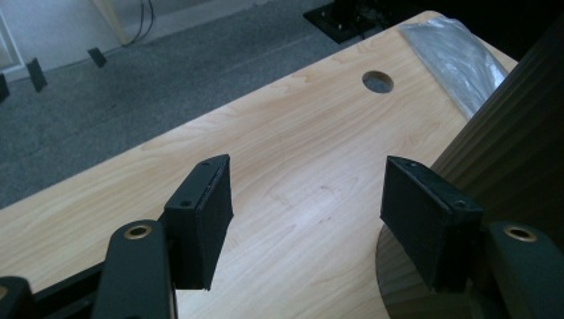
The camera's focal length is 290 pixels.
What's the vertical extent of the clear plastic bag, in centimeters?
3.0 cm
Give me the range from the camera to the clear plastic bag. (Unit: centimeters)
44.2 cm
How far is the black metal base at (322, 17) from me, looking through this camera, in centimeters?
161.9 cm
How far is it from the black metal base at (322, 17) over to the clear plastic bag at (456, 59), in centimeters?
134.2 cm
